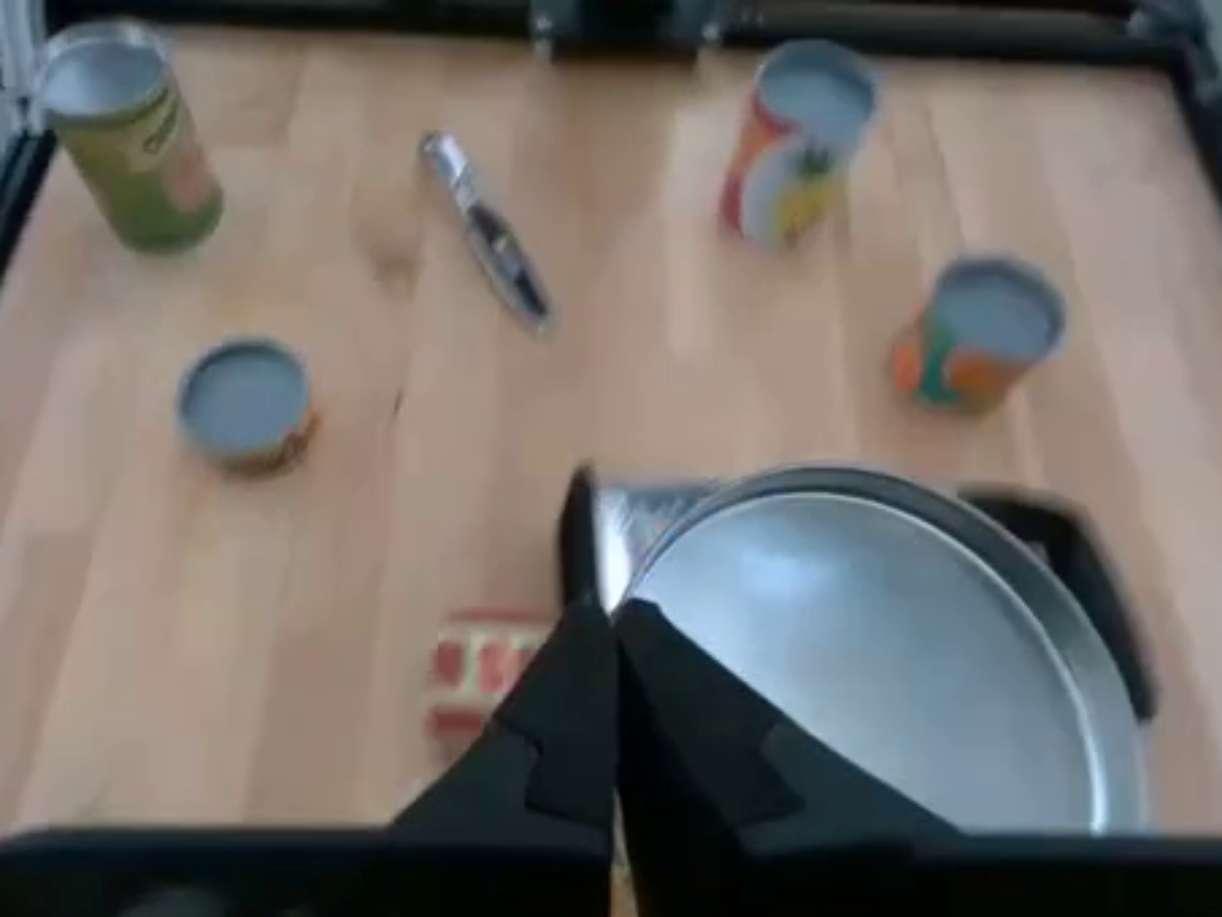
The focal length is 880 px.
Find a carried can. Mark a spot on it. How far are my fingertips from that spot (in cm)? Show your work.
Where the fingertips would meet: at (608, 632), depth ≈ 10.9 cm
Carried can: at (990, 325), depth ≈ 41.8 cm
Forward = object depth - fingertip depth = 41.8 - 10.9 = 30.9 cm
Right of the fingertips ≈ 21.3 cm
Down from the fingertips ≈ -9.3 cm
Distance = √(forward² + right² + down²) = √(30.9² + 21.3² + (-9.3)²) = 38.7 cm
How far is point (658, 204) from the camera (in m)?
0.518
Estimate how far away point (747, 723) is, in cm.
6.9
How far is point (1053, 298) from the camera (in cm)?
42.2
